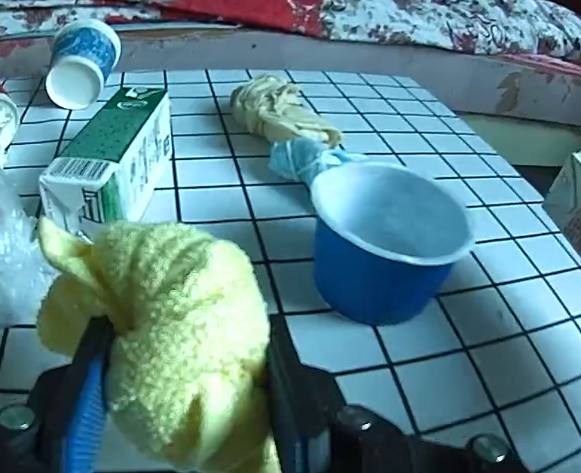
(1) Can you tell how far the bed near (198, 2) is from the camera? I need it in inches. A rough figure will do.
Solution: about 20in
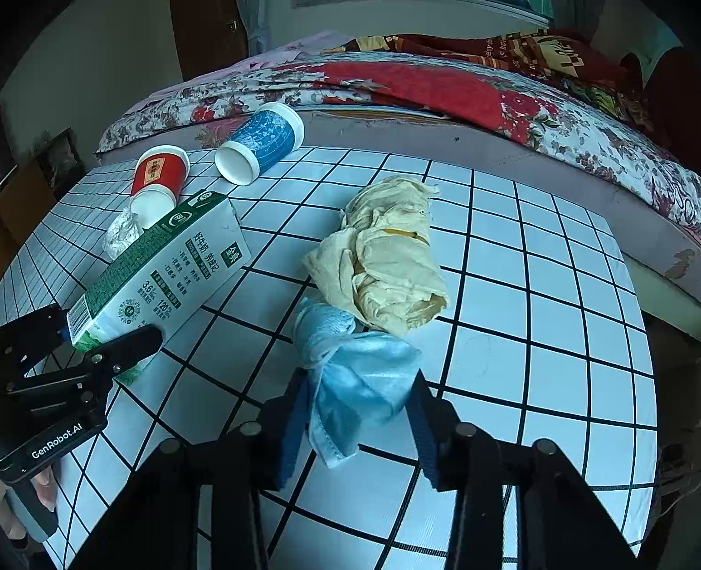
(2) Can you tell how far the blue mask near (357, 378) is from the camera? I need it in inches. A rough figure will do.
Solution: about 4in
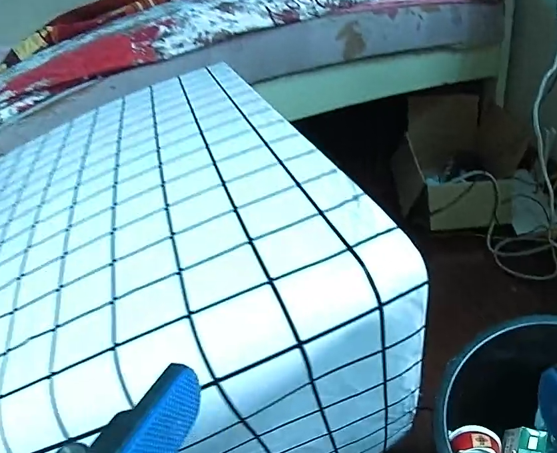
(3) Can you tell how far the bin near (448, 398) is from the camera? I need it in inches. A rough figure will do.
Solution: about 13in
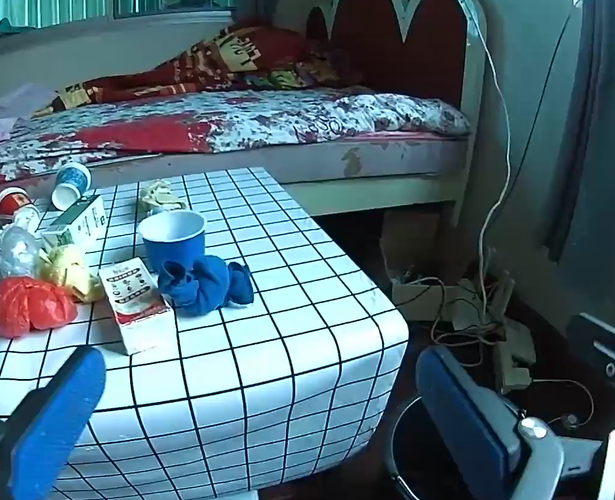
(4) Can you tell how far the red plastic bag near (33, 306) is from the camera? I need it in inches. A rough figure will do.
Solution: about 11in
